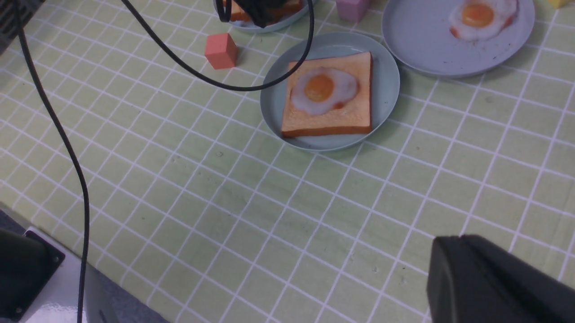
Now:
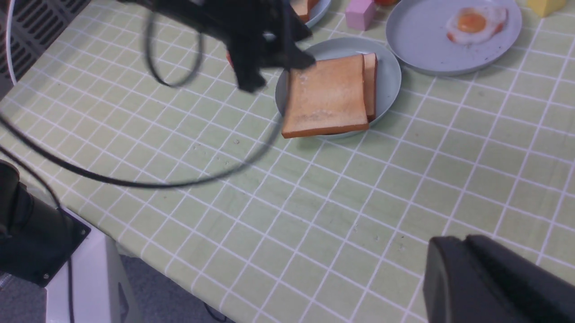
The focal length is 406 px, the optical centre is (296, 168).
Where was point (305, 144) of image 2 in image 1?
[295, 158]
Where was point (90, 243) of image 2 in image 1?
[65, 272]
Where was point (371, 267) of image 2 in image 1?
[369, 303]
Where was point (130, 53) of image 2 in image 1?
[100, 48]
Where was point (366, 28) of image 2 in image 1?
[360, 19]
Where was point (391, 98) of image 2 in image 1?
[389, 104]
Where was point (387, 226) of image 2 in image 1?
[387, 256]
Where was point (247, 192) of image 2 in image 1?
[233, 213]
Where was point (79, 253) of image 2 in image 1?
[53, 283]
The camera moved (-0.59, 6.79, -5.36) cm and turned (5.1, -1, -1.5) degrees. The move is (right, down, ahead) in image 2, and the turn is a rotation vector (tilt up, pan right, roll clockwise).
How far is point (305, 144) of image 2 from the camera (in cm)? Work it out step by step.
Same point in image 1: (295, 158)
Lens distortion: small
Without the rotation = (295, 158) rotated by (-5.1, 1, 1.5) degrees = (302, 194)
Disparity in y = 194 - 144 = 50 px
Pixels from centre = 194 - 168 = 26 px
Depth = (focal length · move down - pixels from centre · move ahead) / disparity = (406 · 6.79 - 26 · (-5.36)) / 50 = (2756.74 - (-139.36)) / 50 = 2896.1 / 50 = 57.9 cm
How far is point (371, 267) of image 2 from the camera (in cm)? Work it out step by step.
Same point in image 1: (369, 303)
Lens distortion: small
Without the rotation = (369, 303) rotated by (-5.1, 1, 1.5) degrees = (375, 347)
Disparity in y = 347 - 267 = 80 px
Pixels from centre = 347 - 168 = 179 px
Depth = (focal length · move down - pixels from centre · move ahead) / disparity = (406 · 6.79 - 179 · (-5.36)) / 80 = (2756.74 - (-959.44)) / 80 = 3716.18 / 80 = 46.5 cm
